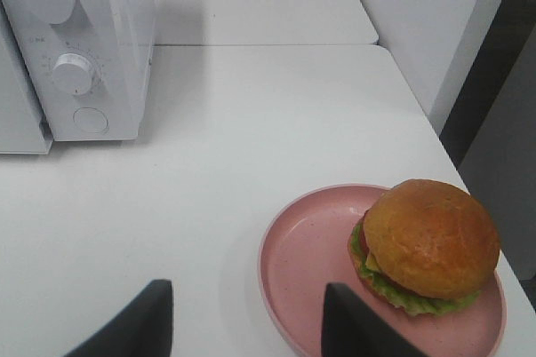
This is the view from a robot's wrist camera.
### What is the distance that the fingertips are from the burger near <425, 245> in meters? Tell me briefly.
Estimated at 0.248 m.

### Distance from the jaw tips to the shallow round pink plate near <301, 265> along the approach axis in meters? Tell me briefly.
Still 0.255 m.

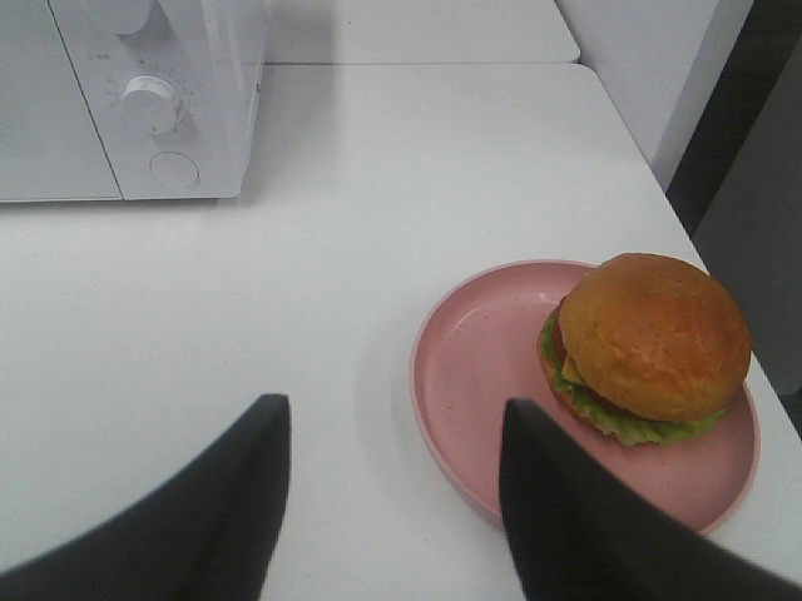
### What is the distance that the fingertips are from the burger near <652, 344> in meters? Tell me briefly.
Estimated at 0.249 m.

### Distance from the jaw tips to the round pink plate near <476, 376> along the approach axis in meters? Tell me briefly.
Still 0.255 m.

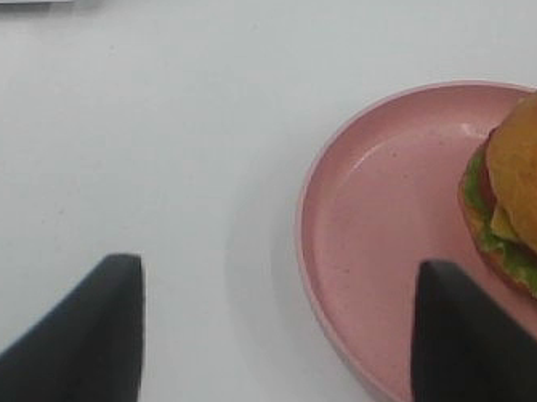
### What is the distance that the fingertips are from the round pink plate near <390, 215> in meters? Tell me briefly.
Estimated at 0.297 m.

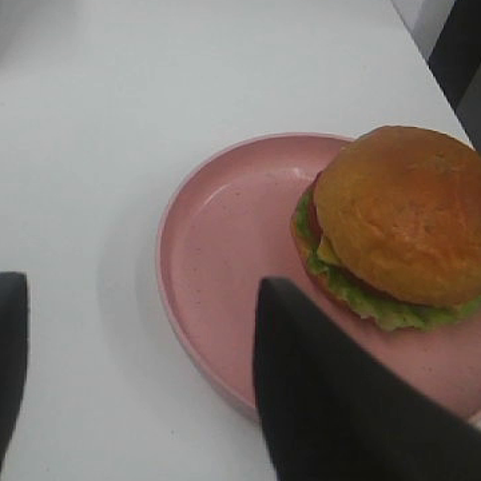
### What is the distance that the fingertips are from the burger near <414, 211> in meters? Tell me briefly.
Estimated at 0.251 m.

